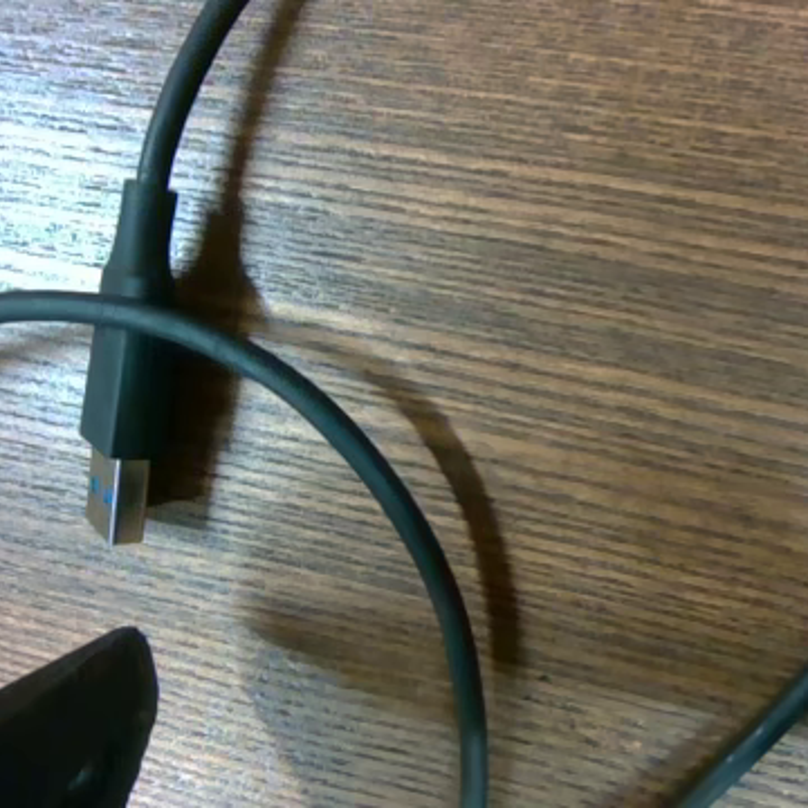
[request] What translation, sideways and vertical only, points the jaws at the small plug seen at column 129, row 362 in millimetres? Positive means left and down.
[reply] [52, -35]
[request] From the fingertips, how far forward (along the gripper axis) is the small plug seen at column 129, row 362 in millimetres?
[reply] 21
